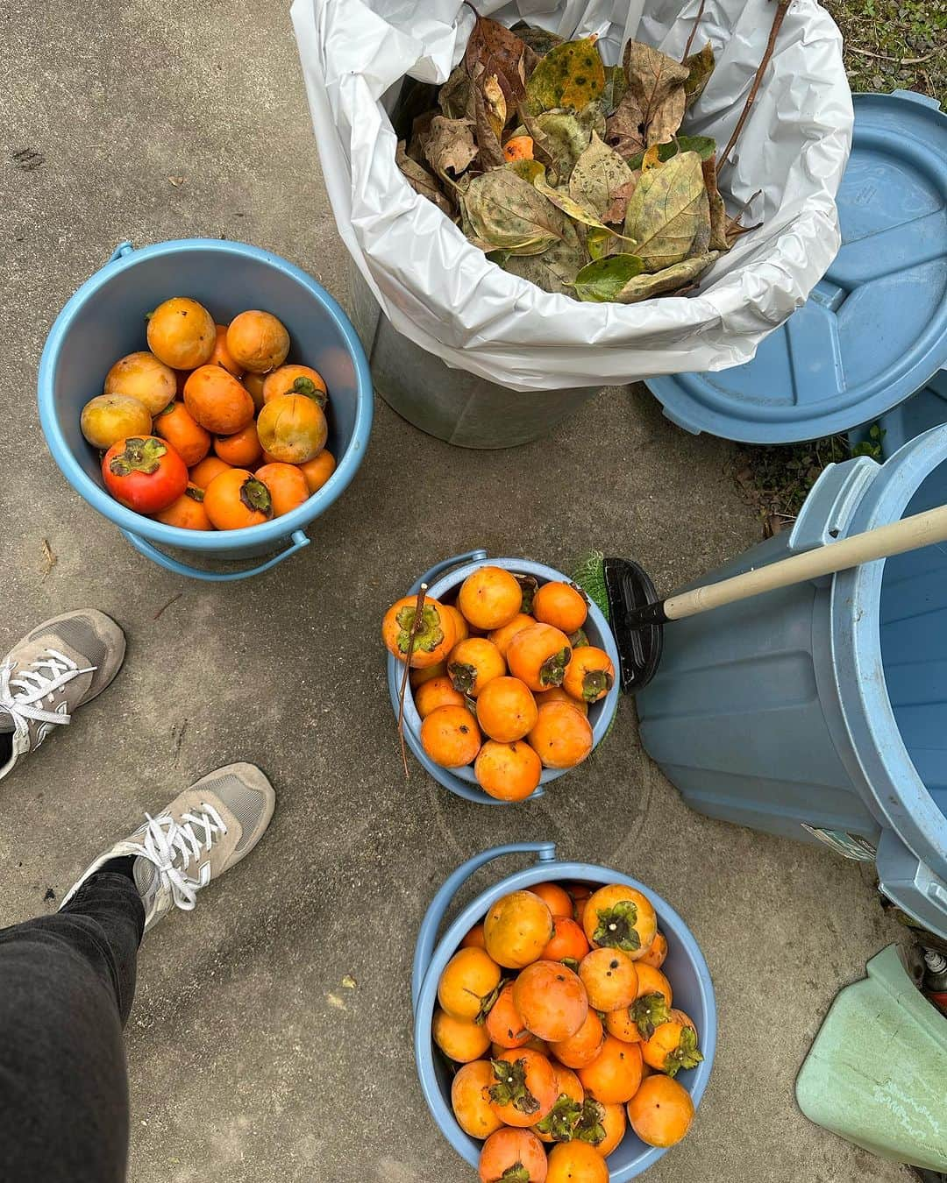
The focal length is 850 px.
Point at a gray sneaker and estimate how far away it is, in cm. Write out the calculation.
Position in the image: (195, 840)
Edges: (61, 906), (267, 781)
Span in the image = √((267 - 61)² + (906 - 781)²) = 241 px
Actual span ≈ 24.8 cm
Distance from the camera = focal length × actual span / span in the image = 850 × 24.8 / 241 = 87.5 cm
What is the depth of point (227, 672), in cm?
95.5
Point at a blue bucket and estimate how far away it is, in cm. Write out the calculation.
Position in the image: (226, 297)
Edges: (80, 290), (347, 484)
Span in the image = √((347 - 80)² + (484 - 290)²) = 330 px
Actual span ≈ 30.6 cm
Distance from the camera = focal length × actual span / span in the image = 850 × 30.6 / 330 = 78.8 cm
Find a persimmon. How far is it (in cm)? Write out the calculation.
Position in the image: (551, 1000)
Edges: (531, 964), (568, 1037)
Span in the image = √((568 - 531)² + (1037 - 964)²) = 82 px
Actual span ≈ 6.6 cm
Distance from the camera = focal length × actual span / span in the image = 850 × 6.6 / 82 = 68.4 cm
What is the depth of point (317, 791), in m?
0.953
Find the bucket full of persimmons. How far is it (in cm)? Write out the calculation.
Position in the image: (205, 400)
Edges: (91, 277), (314, 518)
Span in the image = √((314 - 91)² + (518 - 277)²) = 328 px
Actual span ≈ 30.9 cm
Distance from the camera = focal length × actual span / span in the image = 850 × 30.9 / 328 = 80.1 cm
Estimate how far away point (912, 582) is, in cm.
86.5
